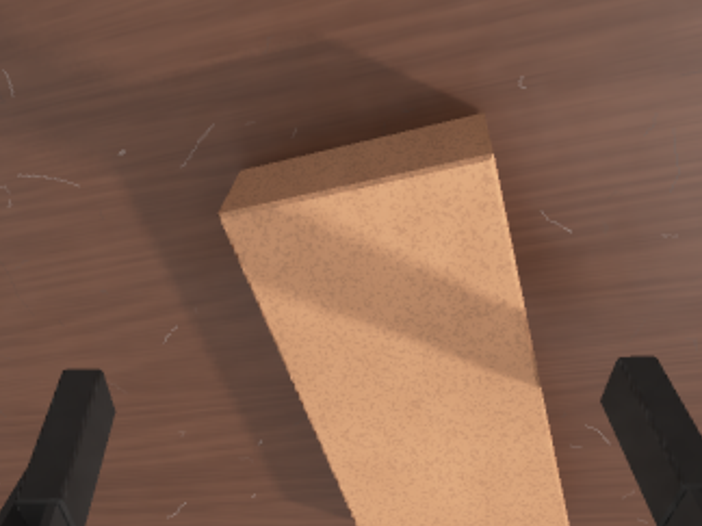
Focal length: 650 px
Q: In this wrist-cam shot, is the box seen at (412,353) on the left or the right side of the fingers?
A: right
